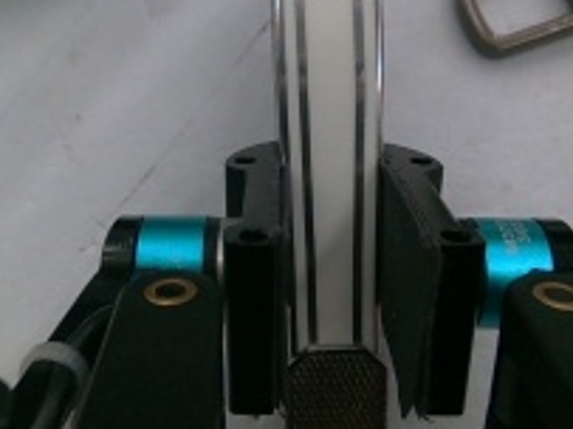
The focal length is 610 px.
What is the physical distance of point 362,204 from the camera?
89 mm

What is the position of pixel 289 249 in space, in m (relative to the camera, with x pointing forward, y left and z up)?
(0.089, 0.000, -0.005)

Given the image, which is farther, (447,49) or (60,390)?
(447,49)

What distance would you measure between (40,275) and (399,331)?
7.7 centimetres

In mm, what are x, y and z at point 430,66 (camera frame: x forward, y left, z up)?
(125, -30, 31)

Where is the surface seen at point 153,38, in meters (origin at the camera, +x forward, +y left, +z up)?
(0.131, 0.029, 0.039)

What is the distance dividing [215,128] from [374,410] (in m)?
0.066

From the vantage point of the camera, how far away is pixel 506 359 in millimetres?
72

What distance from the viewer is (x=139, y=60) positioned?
130 mm

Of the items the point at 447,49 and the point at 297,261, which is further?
the point at 447,49

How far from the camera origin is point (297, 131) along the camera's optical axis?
8.8 cm

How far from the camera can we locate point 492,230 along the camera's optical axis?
0.078 meters

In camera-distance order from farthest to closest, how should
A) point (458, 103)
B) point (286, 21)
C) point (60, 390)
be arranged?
point (458, 103) > point (286, 21) > point (60, 390)

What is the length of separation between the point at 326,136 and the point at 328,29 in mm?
15

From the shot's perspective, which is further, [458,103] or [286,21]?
[458,103]

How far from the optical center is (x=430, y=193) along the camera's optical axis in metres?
0.085

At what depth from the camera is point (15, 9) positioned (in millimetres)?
135

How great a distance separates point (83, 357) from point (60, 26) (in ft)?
0.300

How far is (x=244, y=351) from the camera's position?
7.9 centimetres

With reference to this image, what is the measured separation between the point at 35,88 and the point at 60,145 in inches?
0.58

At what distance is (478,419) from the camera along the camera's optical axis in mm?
111

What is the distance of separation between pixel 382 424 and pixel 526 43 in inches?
3.09

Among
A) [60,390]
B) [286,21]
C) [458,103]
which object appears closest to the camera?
[60,390]
